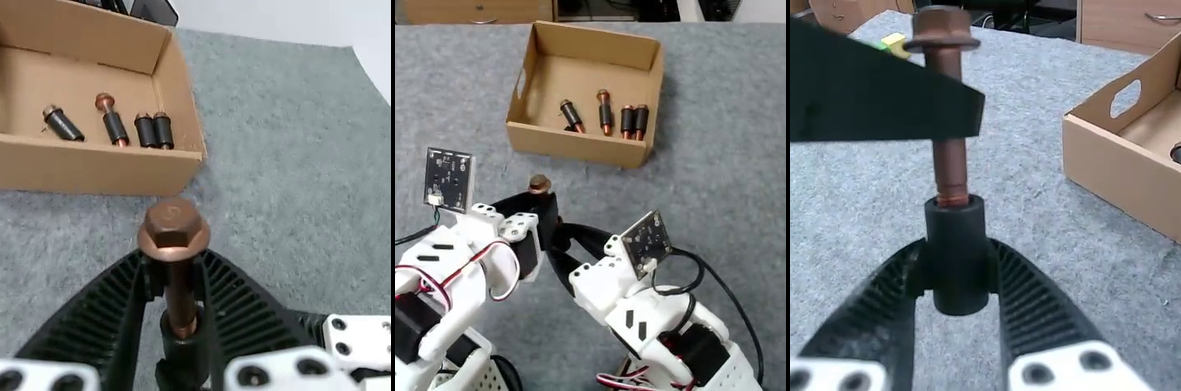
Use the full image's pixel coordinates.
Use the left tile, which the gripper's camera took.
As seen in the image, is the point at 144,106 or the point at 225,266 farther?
the point at 144,106

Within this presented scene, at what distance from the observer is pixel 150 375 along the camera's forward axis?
0.894ft

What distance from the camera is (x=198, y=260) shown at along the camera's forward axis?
0.116 meters

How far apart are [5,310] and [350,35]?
2.139ft

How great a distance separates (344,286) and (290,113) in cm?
26.2

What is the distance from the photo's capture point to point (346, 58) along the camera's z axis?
681mm

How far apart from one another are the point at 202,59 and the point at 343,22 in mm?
277

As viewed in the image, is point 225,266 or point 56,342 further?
point 225,266

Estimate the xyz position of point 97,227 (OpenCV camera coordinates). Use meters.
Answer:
(-0.086, 0.028, 0.325)

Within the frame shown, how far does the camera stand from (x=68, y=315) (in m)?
0.091

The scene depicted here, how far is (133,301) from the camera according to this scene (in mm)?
105

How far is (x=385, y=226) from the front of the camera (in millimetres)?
449

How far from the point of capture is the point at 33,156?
288mm

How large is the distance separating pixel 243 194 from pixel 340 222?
0.392 ft

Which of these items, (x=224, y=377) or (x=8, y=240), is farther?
(x=8, y=240)

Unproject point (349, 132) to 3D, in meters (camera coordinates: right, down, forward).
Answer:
(0.226, -0.093, 0.548)

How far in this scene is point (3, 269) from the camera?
0.912 feet
